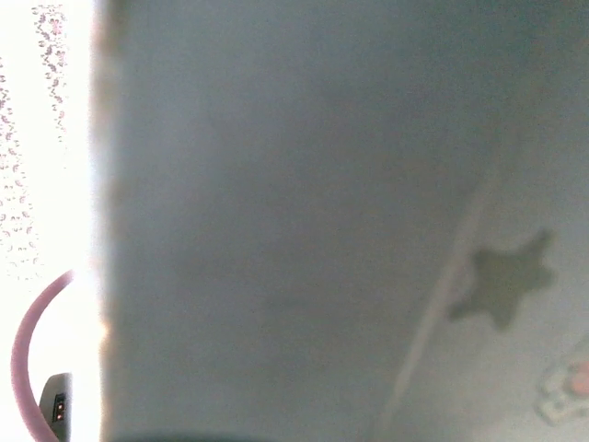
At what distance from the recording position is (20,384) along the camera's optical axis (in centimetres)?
15.6

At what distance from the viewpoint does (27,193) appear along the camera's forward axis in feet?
2.23

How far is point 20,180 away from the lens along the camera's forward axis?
0.68m

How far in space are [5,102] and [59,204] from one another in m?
0.21

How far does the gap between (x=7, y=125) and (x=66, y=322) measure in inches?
15.28

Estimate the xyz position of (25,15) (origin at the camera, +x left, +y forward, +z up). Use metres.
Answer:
(0.499, 0.664, 0.388)

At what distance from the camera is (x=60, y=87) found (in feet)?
2.24

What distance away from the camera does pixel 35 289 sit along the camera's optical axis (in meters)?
0.69

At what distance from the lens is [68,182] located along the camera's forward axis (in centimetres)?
69.5

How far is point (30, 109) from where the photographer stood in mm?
674

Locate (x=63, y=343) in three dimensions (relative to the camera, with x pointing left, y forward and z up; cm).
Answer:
(45.4, 70.2, -23.3)

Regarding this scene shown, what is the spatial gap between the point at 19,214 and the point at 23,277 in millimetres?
122

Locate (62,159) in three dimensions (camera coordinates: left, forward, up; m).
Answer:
(0.448, 0.691, 0.125)

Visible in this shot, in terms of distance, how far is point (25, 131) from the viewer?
67.4cm

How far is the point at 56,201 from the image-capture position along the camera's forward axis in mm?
692
